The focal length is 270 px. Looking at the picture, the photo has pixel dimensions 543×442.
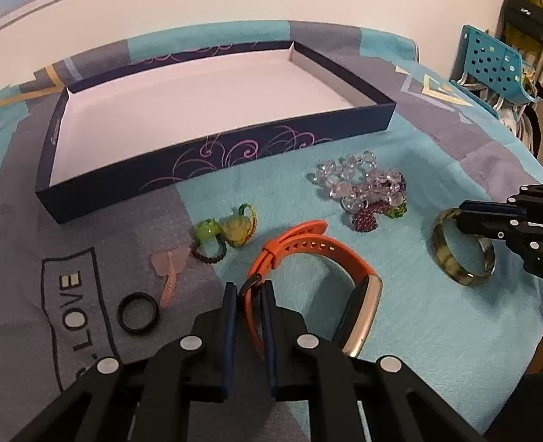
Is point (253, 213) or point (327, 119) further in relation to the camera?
point (327, 119)

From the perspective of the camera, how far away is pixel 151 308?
0.121 metres

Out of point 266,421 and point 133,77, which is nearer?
point 266,421

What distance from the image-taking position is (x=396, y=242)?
16.1 centimetres

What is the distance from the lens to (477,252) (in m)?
0.163

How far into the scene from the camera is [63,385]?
0.084 metres

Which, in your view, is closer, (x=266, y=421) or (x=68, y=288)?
(x=266, y=421)

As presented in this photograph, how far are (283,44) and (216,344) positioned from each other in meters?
0.362

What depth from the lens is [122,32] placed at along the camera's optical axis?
0.264 meters

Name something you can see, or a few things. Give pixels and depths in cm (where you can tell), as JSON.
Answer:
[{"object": "open dark-blue box", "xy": [218, 157], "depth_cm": 17.3}, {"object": "orange watch", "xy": [315, 245], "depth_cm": 14.6}, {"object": "black ring", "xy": [137, 312]}, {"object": "pink hair clip", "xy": [169, 267], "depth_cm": 13.4}, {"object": "blue chair", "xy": [495, 69]}]

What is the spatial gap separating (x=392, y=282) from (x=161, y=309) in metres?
0.127

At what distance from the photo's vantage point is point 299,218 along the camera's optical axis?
0.542 ft

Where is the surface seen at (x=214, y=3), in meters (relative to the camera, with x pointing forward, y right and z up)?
(0.296, -0.074, 0.319)

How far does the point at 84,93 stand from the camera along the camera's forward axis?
22.5cm

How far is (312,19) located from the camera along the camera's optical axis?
38.1 cm

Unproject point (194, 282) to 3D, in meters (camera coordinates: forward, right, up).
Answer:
(0.132, -0.039, -0.032)

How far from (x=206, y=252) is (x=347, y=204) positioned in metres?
0.095

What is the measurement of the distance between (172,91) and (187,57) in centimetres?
5.9
